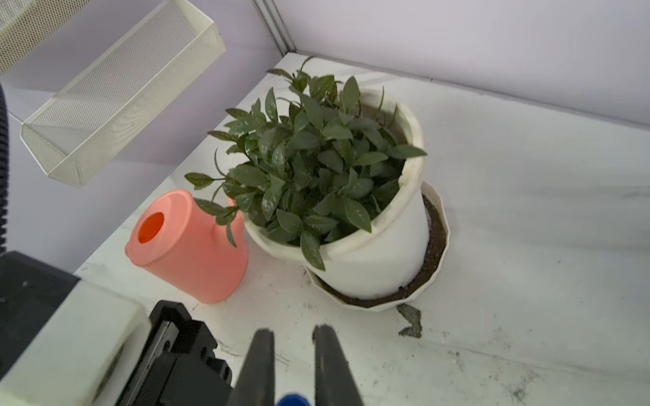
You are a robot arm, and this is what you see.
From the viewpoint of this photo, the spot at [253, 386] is 7 cm away.
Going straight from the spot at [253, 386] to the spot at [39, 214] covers 70 cm.
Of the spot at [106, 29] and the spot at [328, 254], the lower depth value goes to the spot at [328, 254].
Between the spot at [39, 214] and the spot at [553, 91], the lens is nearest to the spot at [553, 91].
